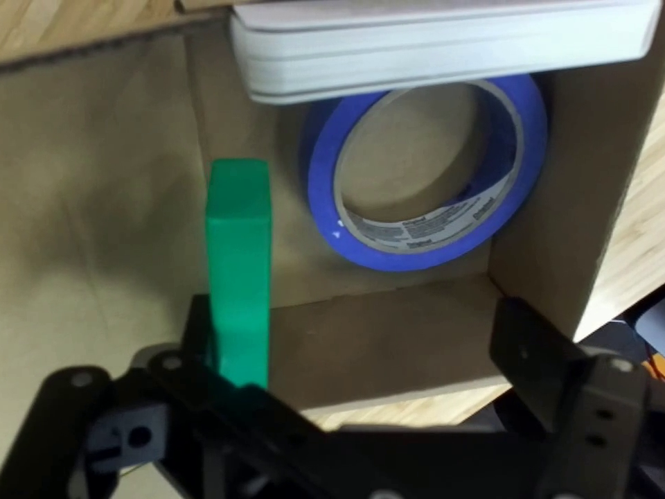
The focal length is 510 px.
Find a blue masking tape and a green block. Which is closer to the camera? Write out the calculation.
Blue masking tape: pixel (323, 184), depth ≈ 21.1 cm
Green block: pixel (239, 278), depth ≈ 13.4 cm
Depths: 13.4 < 21.1
Closer: green block
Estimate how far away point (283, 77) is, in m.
0.108
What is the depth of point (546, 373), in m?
0.130
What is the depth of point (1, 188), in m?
0.127
